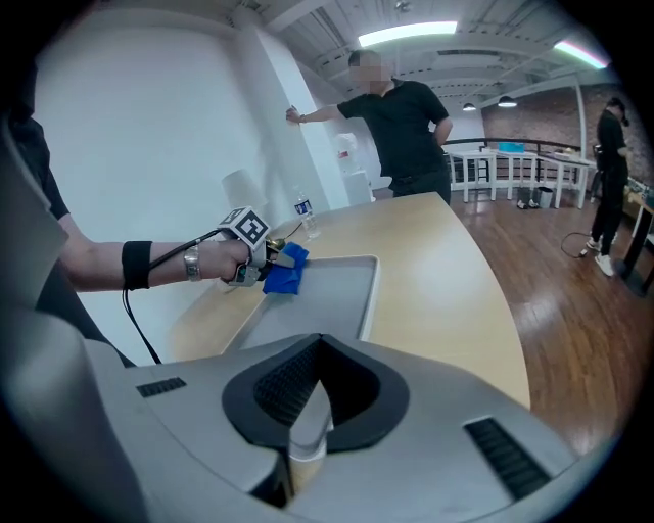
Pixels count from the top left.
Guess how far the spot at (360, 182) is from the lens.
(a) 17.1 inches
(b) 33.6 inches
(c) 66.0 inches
c
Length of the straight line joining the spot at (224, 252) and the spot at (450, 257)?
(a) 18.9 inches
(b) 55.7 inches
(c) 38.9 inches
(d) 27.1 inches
a
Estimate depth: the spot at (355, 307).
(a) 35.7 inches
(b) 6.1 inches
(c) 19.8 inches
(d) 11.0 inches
d
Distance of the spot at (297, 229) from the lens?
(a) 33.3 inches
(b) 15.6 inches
a
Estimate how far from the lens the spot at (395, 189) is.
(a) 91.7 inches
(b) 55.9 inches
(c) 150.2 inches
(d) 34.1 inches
d
